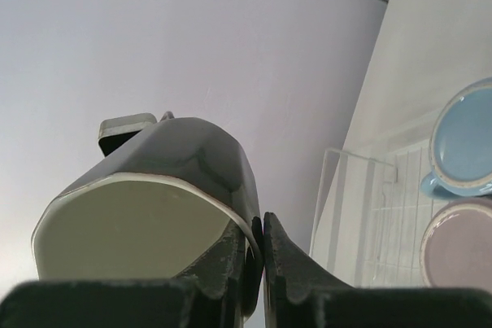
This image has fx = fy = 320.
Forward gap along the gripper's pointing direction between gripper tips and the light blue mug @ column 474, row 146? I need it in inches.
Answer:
4.2 in
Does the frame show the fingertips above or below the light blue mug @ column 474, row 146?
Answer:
below
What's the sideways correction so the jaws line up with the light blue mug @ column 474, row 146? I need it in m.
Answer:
0.184 m right
